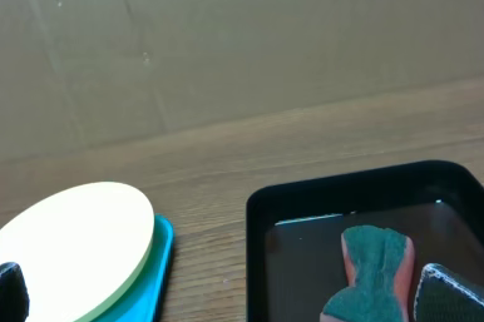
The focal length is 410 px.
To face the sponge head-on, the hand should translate nine centimetres to the right and thirteen centimetres down.
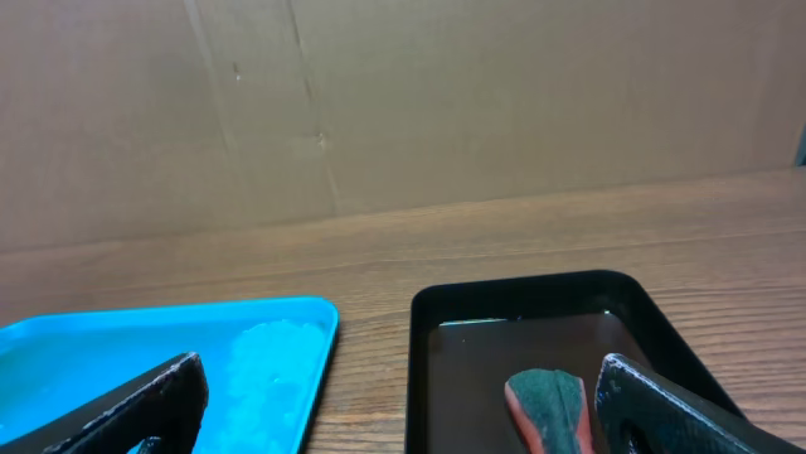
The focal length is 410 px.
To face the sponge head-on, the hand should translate nine centimetres to the right and fourteen centimetres down.
